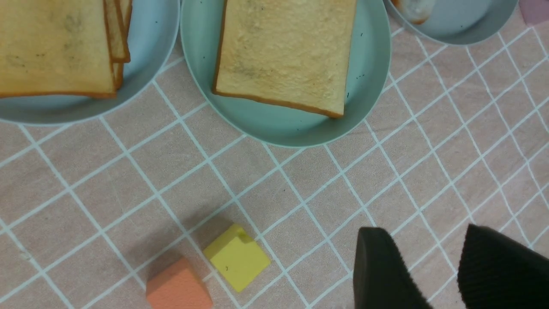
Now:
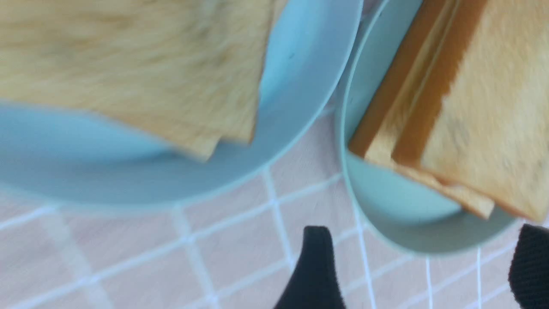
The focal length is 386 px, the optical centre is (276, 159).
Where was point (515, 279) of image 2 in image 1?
on the gripper
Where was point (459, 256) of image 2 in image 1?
[351, 152]
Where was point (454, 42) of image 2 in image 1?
out of view
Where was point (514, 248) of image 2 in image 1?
on the gripper
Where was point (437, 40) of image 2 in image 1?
out of view
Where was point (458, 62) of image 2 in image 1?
out of view
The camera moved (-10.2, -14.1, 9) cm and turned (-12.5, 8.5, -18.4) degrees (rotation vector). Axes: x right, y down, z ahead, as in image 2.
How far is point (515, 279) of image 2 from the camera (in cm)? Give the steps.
Match in image 1: it moves with the camera, so can't triangulate
Depth by eye: about 10.7 cm
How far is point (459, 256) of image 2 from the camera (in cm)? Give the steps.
Match in image 1: (351, 152)
Lens distortion: small
Corrected for the turn = (351, 152) rotated by (12.5, -8.5, 18.4) degrees = (306, 84)
Parallax in y = 84 - 256 = -172 px
Pixels from centre = 84 - 159 = -75 px
Depth = (focal length * move down - pixels from centre * move ahead) / parallax = (386 * (-14.1) - (-75) * 9) / (-172) = (-5442.6 - (-675)) / (-172) = -4767.6 / (-172) = 27.7 cm
